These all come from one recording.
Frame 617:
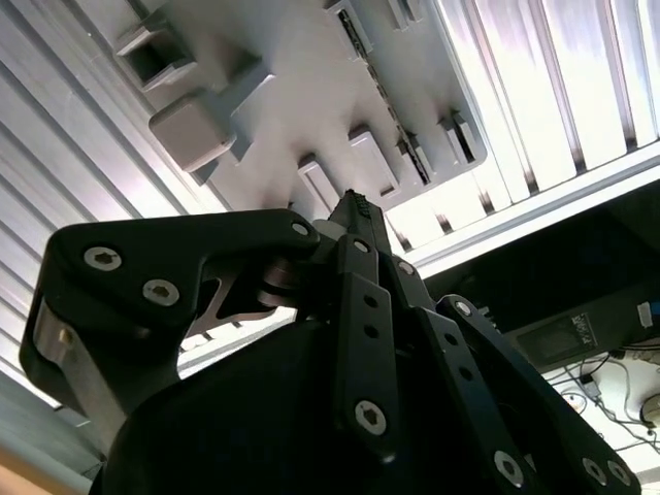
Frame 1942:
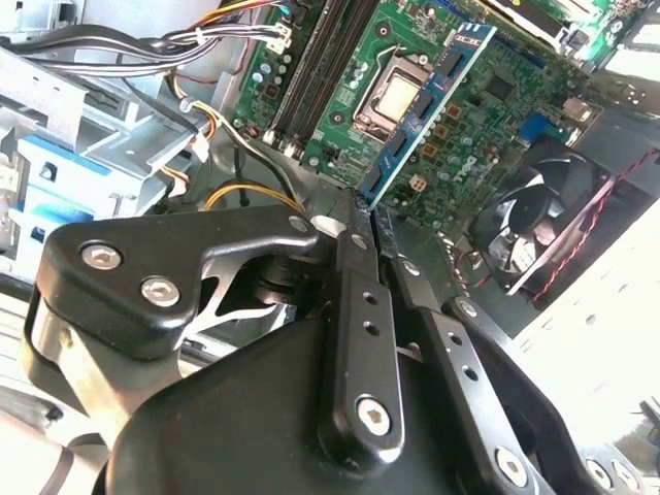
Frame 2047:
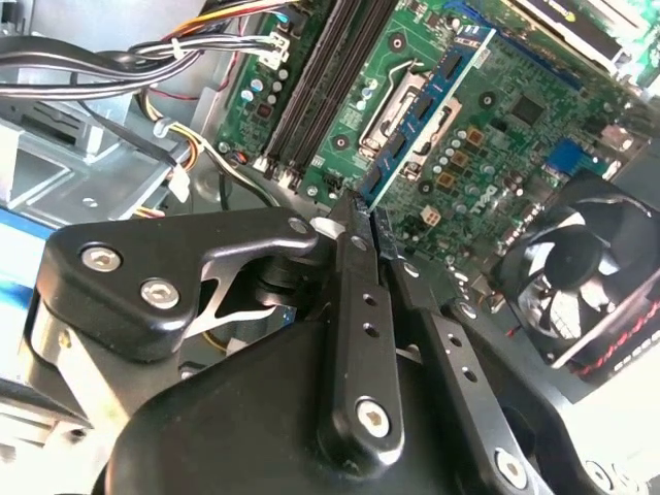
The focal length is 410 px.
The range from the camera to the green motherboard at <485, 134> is 293 millimetres.
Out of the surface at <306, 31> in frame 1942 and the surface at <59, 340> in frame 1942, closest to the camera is the surface at <59, 340> in frame 1942.
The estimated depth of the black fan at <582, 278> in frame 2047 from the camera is 224 millimetres.
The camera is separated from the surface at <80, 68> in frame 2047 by 189 millimetres.
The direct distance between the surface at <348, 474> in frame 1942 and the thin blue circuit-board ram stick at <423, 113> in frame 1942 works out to 134 millimetres.
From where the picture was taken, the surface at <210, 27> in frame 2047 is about 215 millimetres away.
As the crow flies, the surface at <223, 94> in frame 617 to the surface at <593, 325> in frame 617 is 1139 millimetres.
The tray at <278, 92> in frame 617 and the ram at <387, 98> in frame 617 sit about 81 millimetres from each other.
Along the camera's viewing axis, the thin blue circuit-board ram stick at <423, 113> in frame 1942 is 159 millimetres out.
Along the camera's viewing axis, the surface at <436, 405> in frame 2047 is 81 millimetres out.
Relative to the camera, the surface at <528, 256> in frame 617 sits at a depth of 1198 millimetres.
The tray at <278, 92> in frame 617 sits 303 millimetres from the camera.
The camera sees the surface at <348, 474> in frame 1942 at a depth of 63 millimetres.
